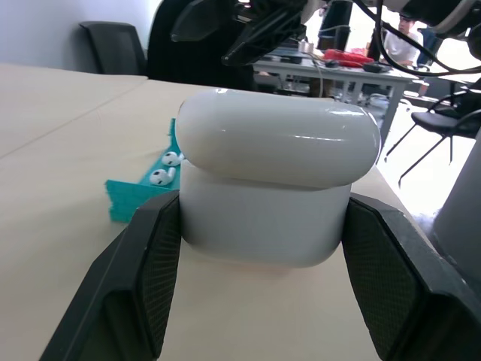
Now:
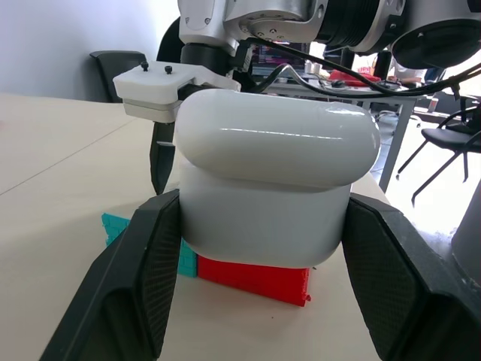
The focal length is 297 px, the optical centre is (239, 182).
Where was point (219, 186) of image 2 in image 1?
moved
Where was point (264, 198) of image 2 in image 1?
moved
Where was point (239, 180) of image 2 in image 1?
moved
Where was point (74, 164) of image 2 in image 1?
[72, 132]
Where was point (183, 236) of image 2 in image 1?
on the gripper
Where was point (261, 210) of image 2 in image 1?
moved
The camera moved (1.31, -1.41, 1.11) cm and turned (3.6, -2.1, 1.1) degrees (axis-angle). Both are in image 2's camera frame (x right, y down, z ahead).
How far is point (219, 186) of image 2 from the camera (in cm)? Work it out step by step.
Match in image 1: it moved, so can't triangulate
Depth ≈ 8.4 cm
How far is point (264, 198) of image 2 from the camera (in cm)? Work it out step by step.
Match in image 1: it moved, so can't triangulate
Depth ≈ 8.4 cm
